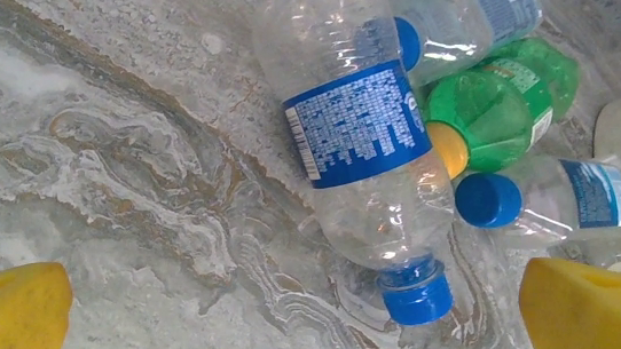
<question>In the camera view, which side of the green printed label at pixel (534, 88), right or left, faces away from the gripper?</question>
<answer>Right</answer>
<question>If this photo were rotated 180 degrees, which would then sit nearer the top edge, the blue label at pixel (358, 128) or the blue-labelled bottle at pixel (384, 199)?</question>
<answer>The blue-labelled bottle</answer>
<question>If the green printed label at pixel (534, 88) were moved halfway toward the blue-labelled bottle at pixel (384, 199), would it then be left of the blue-labelled bottle at pixel (384, 199) in the camera's view?</question>
<answer>No</answer>
<question>Is the x-value of the green bottle at pixel (488, 111) larger than that of the blue label at pixel (358, 128) in the image?</question>
<answer>Yes</answer>
<question>If this photo were placed immediately to the right of another photo, would the green bottle at pixel (488, 111) be closer to the join than to this photo's outer edge?</question>
<answer>No</answer>
<question>To crop the blue-labelled bottle at pixel (384, 199) out of the photo while keeping the green printed label at pixel (534, 88), which edge should you trim from: bottom or top?</question>
<answer>Bottom</answer>
